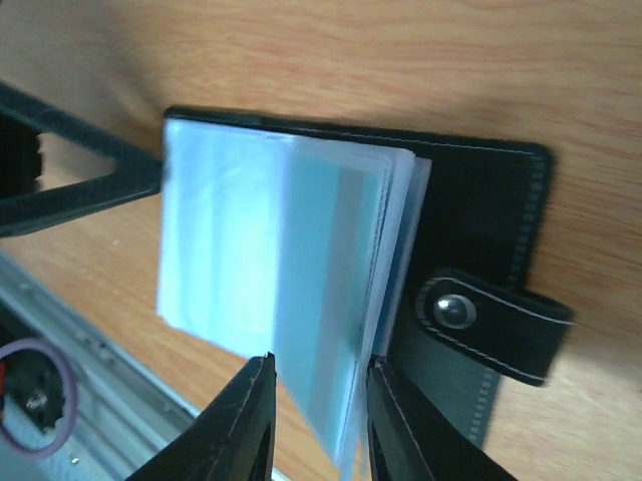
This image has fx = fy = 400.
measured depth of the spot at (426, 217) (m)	0.122
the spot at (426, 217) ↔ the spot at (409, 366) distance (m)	0.052
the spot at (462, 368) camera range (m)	0.124
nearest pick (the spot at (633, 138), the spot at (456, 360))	spot at (633, 138)
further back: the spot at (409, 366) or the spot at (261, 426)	spot at (409, 366)
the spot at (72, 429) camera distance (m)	0.280
